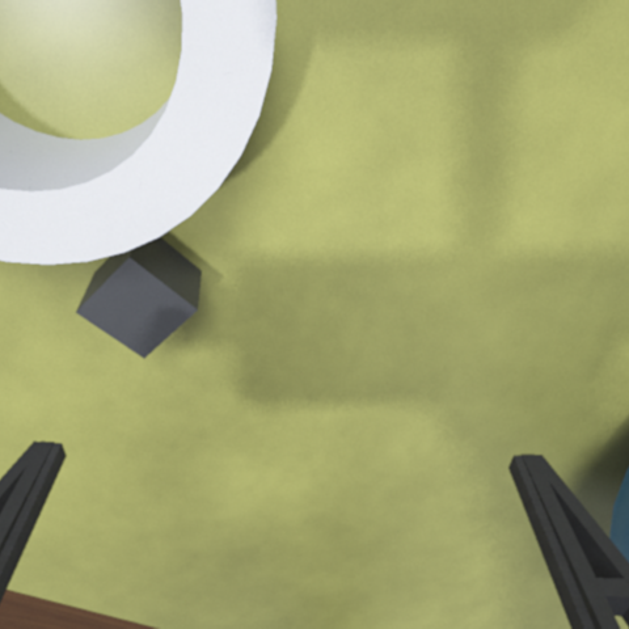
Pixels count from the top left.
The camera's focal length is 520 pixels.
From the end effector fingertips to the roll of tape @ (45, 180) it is 0.09 m.
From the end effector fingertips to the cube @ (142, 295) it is 0.08 m.
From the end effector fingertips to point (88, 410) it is 0.14 m.
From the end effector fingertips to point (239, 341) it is 0.10 m.
